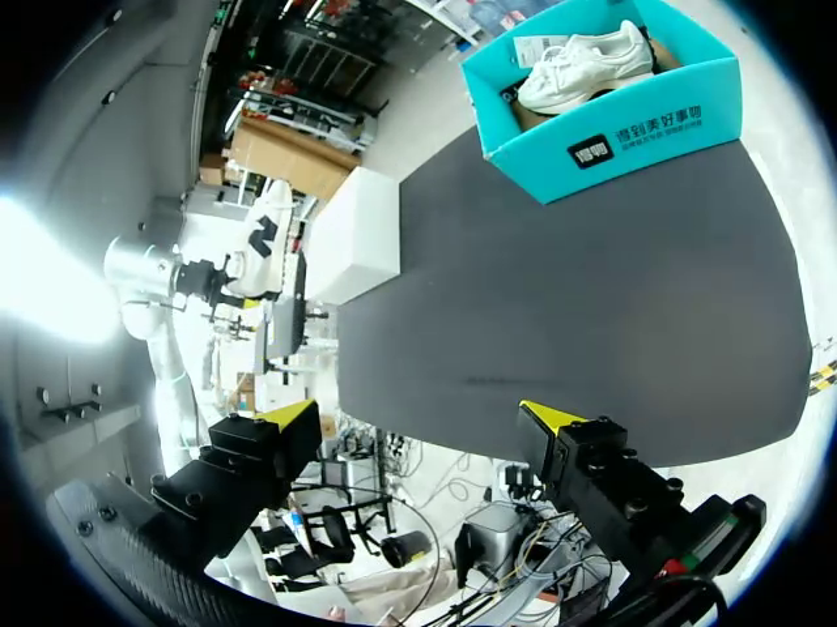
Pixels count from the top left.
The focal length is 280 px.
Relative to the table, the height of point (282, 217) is 32cm.
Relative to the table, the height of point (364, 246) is 11cm.
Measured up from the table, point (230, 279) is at 40cm.
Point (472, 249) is 0cm above the table.
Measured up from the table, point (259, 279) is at 34cm.
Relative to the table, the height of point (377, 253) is 7cm.
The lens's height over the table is 39cm.
